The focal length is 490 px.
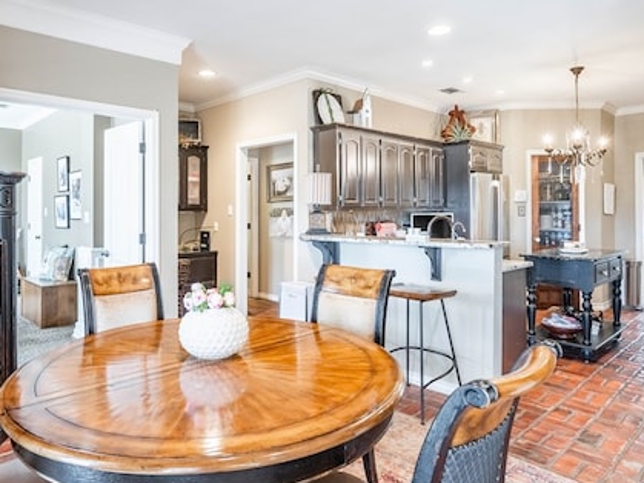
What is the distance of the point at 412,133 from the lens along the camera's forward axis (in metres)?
6.51

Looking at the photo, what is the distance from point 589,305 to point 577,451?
2001mm

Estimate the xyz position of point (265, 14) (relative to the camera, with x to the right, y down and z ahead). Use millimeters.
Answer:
(-432, -1692, 3550)

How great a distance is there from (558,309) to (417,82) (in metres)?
3.11

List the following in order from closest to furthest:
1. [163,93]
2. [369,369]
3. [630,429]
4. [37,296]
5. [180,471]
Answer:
[180,471] < [369,369] < [630,429] < [163,93] < [37,296]

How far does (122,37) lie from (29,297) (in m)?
3.26

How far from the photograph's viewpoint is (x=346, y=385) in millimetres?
1432

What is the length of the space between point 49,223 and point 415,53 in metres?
4.92

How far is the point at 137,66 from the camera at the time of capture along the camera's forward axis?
380cm

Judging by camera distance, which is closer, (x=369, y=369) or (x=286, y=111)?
(x=369, y=369)

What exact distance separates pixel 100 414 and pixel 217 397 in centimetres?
30

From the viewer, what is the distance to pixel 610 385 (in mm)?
3867

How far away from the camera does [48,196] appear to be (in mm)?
6123

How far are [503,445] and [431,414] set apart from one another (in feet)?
7.01

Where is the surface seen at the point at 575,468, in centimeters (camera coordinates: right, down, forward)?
(125, 113, 261)

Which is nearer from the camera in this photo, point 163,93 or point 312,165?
point 163,93

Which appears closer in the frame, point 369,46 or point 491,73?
point 369,46

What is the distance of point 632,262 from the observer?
6.83m

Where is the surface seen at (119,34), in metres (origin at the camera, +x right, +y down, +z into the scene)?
(-1.60, -1.62, 3.62)

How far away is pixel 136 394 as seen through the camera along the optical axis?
1.32 meters

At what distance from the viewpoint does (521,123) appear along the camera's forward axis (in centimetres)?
683

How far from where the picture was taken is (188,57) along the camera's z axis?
442 cm

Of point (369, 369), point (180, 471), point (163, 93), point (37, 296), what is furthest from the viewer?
point (37, 296)
